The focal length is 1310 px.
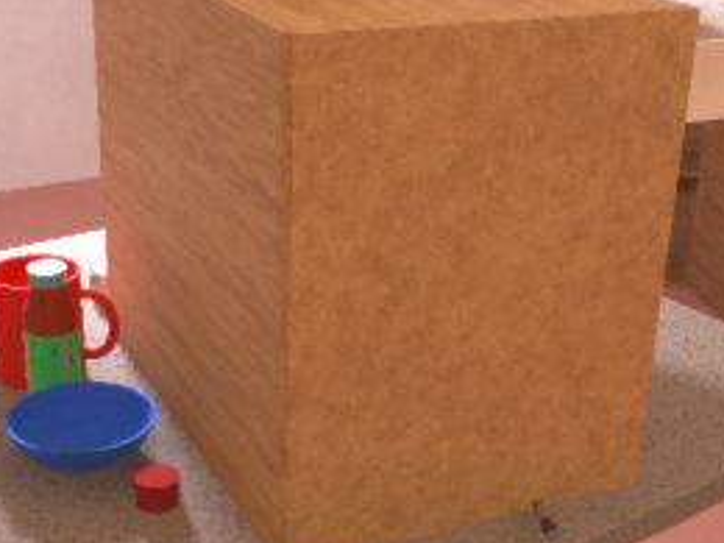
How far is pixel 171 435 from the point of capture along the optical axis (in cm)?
109.6

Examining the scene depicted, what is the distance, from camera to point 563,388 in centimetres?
97.8

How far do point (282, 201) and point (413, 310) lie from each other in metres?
0.128

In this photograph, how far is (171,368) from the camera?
1109 millimetres

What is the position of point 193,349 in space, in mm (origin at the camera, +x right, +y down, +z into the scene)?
(-134, 62, 1042)

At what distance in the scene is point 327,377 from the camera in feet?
2.885

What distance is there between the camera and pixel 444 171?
33.89 inches

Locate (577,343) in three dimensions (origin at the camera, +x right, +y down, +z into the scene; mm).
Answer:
(160, 54, 968)

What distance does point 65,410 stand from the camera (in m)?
1.095

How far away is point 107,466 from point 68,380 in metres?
0.108

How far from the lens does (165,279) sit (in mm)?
1086

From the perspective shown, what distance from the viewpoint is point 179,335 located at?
3.518 ft

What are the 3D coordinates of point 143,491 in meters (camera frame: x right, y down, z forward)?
(-0.164, 0.165, 0.981)

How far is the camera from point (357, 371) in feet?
2.916
